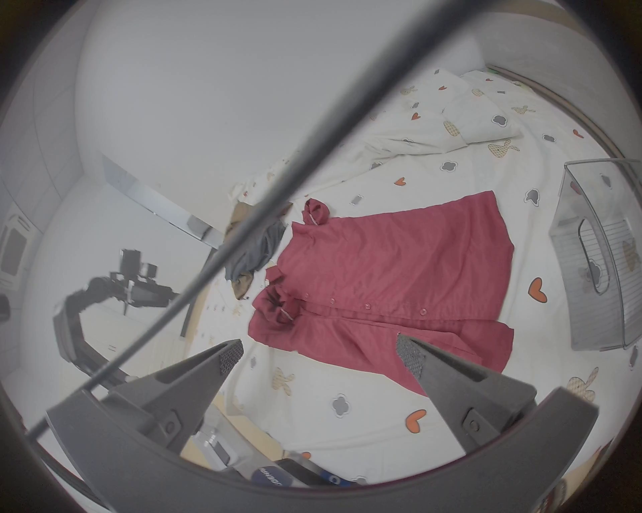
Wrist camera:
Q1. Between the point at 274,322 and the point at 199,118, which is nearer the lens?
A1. the point at 274,322

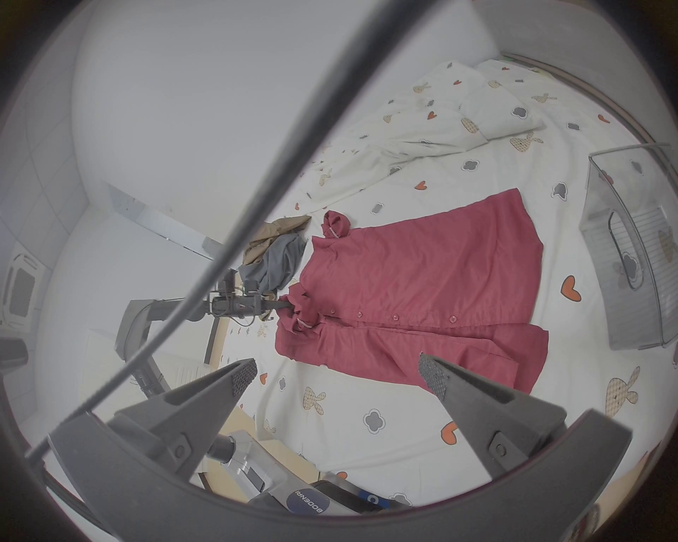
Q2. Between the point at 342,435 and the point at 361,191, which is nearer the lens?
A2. the point at 342,435

